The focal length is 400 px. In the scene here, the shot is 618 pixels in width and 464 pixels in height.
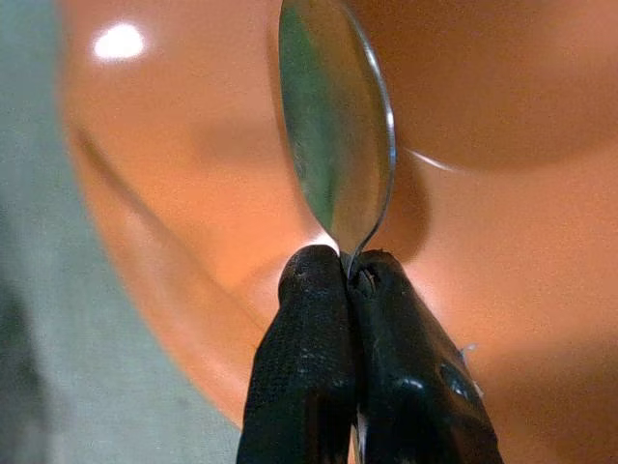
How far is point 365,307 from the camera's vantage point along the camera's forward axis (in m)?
0.072

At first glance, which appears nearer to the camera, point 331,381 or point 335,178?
point 331,381

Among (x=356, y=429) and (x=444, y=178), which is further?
(x=444, y=178)

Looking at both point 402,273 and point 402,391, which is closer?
point 402,391

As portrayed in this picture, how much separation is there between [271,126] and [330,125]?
3.9cm

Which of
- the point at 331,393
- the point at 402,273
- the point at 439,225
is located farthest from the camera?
the point at 439,225

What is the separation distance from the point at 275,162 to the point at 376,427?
3.46 inches

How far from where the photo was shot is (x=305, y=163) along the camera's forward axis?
109mm

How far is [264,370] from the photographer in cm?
6.3

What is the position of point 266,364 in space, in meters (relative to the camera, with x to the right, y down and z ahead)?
(-0.007, 0.022, 0.064)

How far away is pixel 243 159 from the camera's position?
5.12 inches

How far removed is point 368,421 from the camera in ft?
0.204

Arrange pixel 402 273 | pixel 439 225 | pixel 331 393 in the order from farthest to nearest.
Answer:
pixel 439 225 > pixel 402 273 > pixel 331 393

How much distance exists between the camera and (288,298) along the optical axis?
2.96 inches

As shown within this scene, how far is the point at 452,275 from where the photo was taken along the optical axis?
0.386 feet

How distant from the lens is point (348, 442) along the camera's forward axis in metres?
0.063

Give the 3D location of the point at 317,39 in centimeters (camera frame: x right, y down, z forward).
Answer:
(0.1, -4.4, 9.0)

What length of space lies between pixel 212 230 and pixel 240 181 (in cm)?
1.9

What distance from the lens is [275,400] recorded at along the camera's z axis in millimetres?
59

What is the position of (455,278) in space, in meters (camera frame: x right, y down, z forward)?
(0.043, 0.014, 0.117)

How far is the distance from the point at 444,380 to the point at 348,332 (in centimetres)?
1.7
